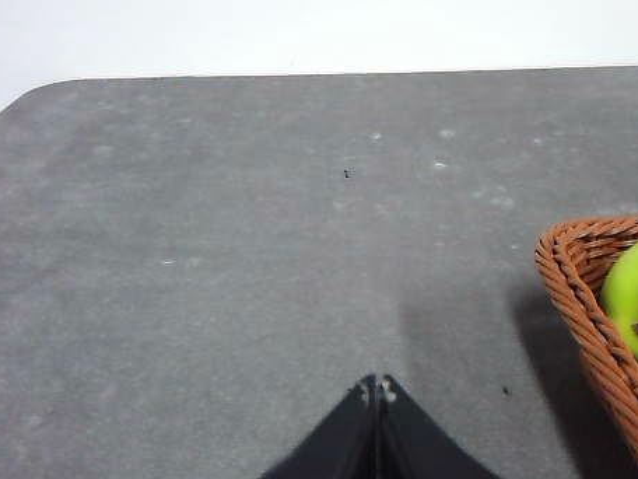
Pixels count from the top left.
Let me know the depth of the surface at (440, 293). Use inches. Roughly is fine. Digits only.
14

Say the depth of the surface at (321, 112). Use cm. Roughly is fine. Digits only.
65

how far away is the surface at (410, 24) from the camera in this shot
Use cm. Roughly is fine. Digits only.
73

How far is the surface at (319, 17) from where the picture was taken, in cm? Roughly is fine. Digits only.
73

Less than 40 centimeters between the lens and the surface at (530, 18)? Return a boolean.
false

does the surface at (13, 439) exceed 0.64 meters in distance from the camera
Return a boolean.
false

